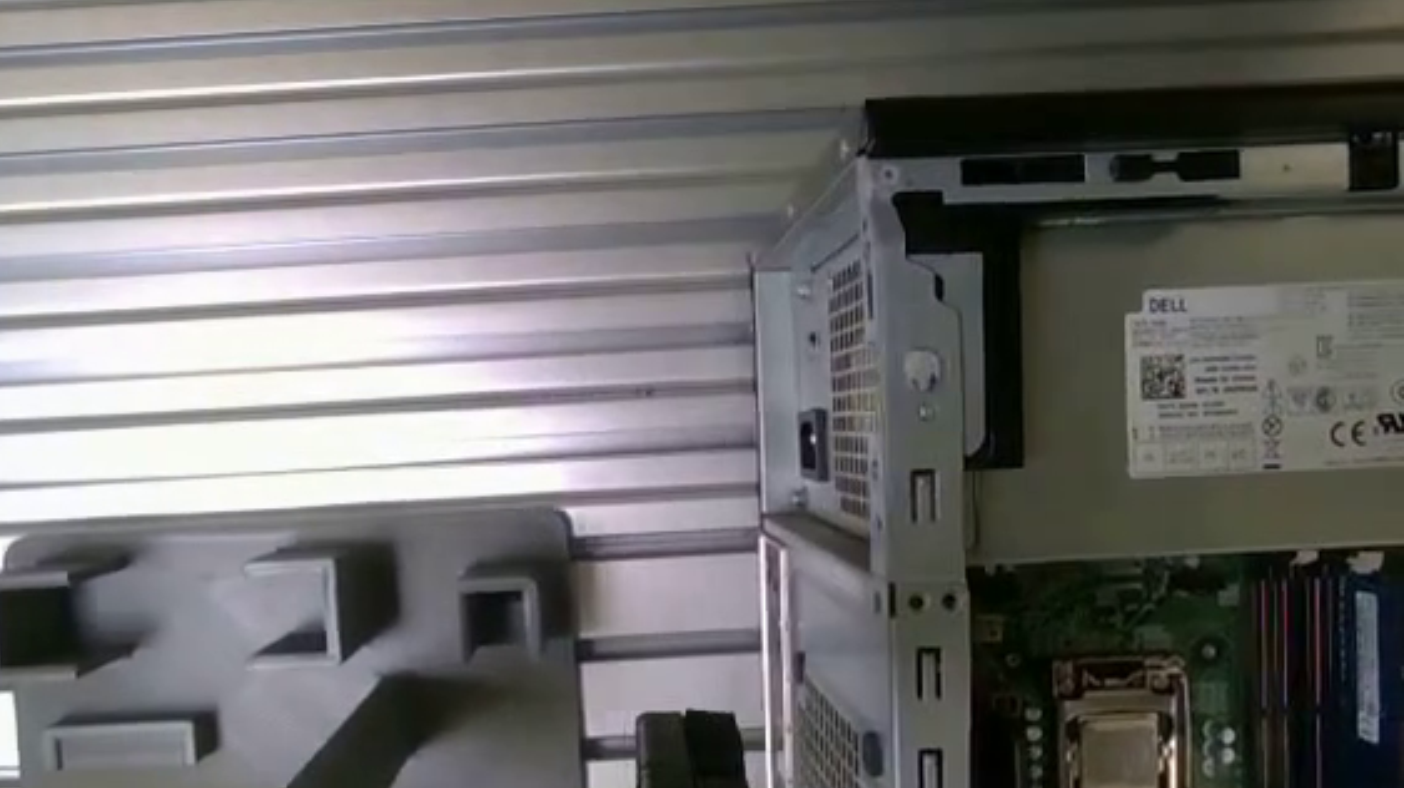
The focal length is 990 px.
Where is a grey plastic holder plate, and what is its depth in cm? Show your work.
Position in the image: (253, 706)
Opposite edges: (21, 740), (580, 691)
Span in pixels = sqrt((580 - 21)**2 + (740 - 691)**2) = 561 px
Physical span ~ 21.7 cm
Distance = focal length * physical span / span in pixels = 990 * 21.7 / 561 = 38.3 cm
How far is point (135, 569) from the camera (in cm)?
37.5
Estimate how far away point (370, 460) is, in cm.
37.9
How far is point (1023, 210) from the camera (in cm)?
21.3
